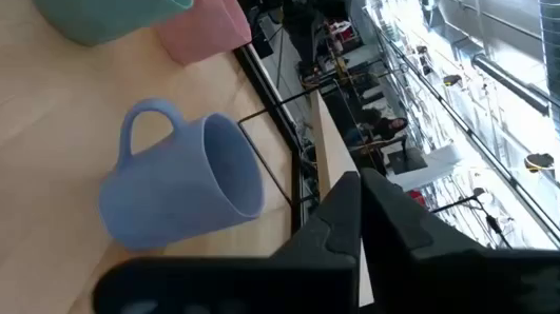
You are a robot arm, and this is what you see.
### Would a small pan to the right move the handle near x=160, y=105 closer to the edge of the picture?
yes

### When adding a border on one side to centre the handle near x=160, y=105, which side gets the border, left or right?
left

